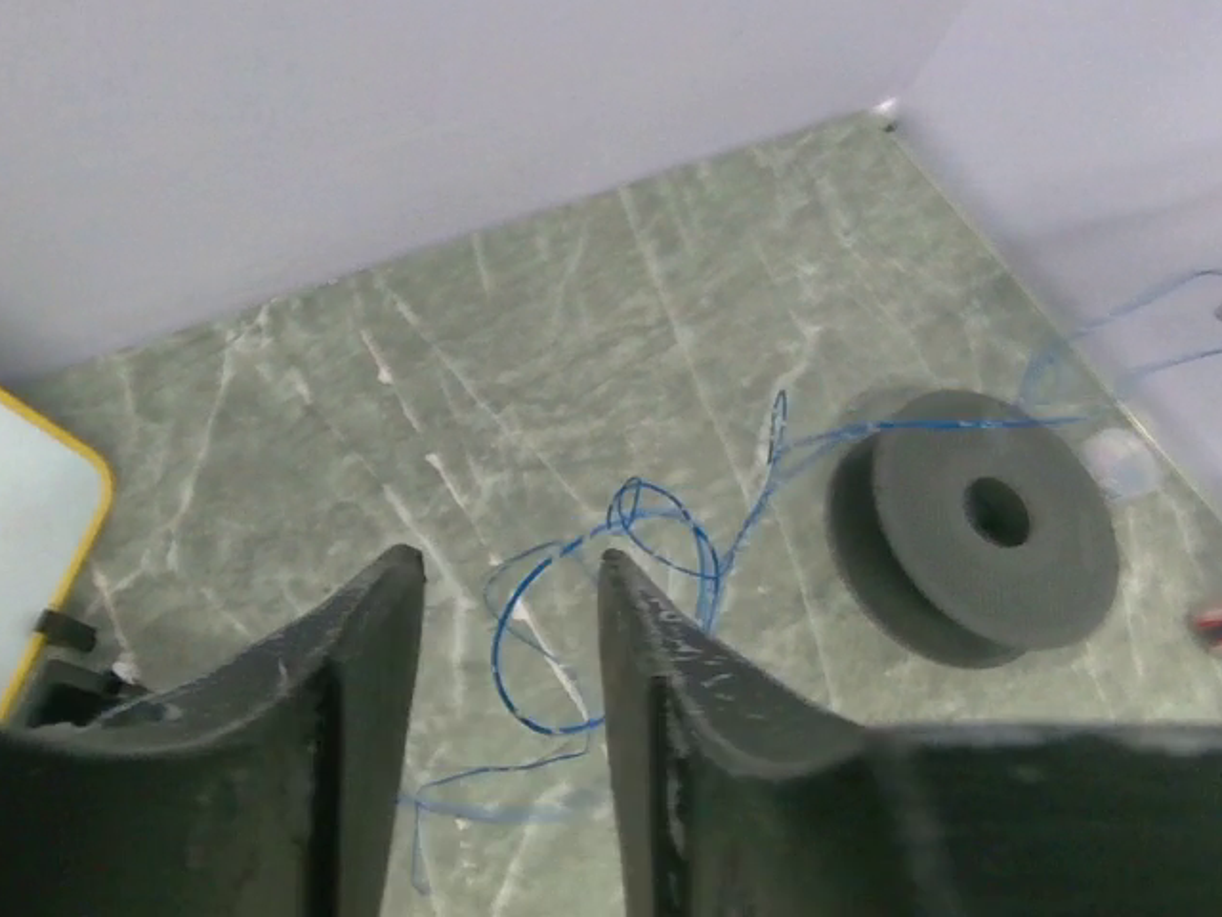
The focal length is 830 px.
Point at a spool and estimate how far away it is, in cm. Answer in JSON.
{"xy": [974, 543], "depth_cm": 57.3}
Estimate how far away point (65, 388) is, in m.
0.543
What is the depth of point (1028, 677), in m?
0.613
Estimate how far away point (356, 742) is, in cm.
9.5
